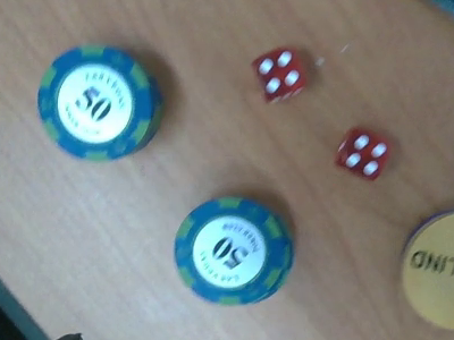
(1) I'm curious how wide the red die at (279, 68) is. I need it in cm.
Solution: 1.5 cm
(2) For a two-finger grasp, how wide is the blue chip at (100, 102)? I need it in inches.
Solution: 1.6 in
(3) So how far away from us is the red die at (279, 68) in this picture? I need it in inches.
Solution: 6.1 in
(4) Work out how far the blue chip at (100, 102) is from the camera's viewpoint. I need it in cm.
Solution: 15.3 cm
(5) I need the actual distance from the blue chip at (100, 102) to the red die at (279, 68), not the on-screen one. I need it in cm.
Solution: 6.3 cm
